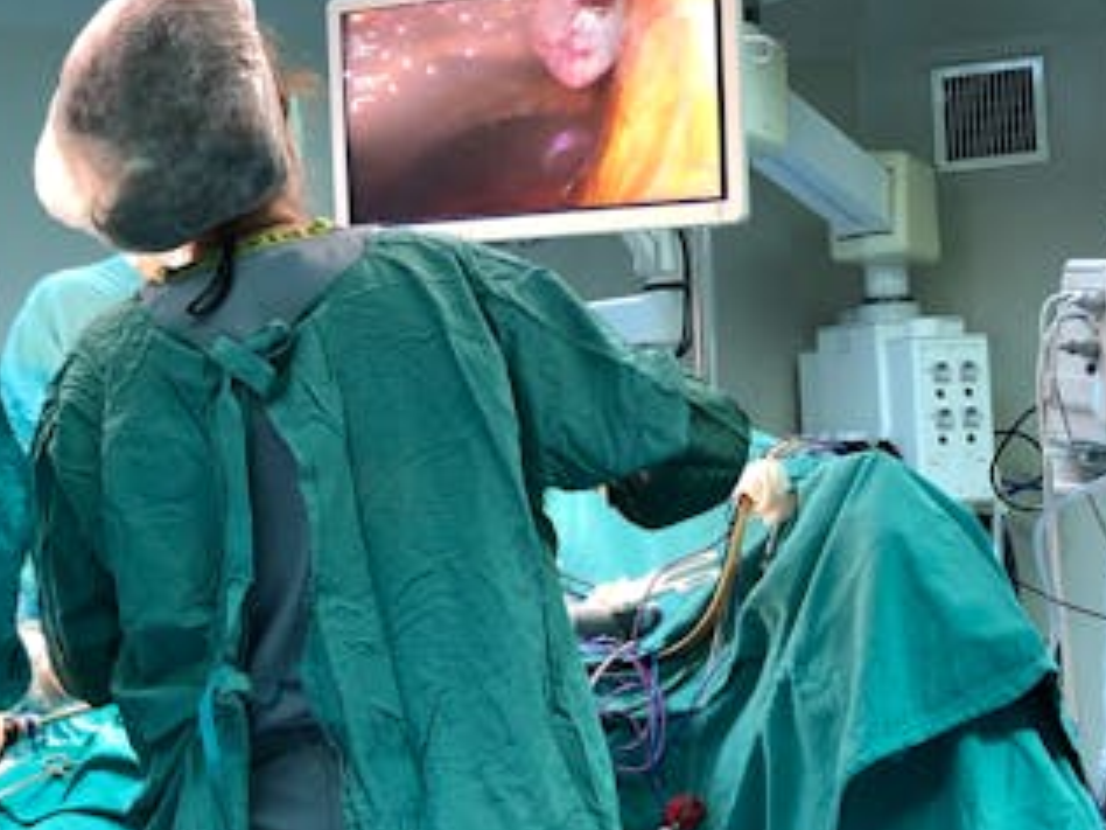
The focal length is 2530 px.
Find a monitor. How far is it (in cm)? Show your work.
Location: (544, 99)
Opposite edges: (334, 117), (736, 82)
Size in pixels = sqrt((736 - 334)**2 + (117 - 82)**2) = 404 px
Actual size ~ 62.8 cm
Depth = focal length * actual size / size in pixels = 2530 * 62.8 / 404 = 393.3 cm
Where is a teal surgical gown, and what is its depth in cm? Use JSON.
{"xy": [425, 782], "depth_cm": 225.0}
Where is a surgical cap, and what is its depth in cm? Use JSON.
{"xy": [166, 117], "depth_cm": 236.2}
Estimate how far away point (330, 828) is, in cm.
229.5
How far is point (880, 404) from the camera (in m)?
4.998
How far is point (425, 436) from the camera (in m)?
2.303
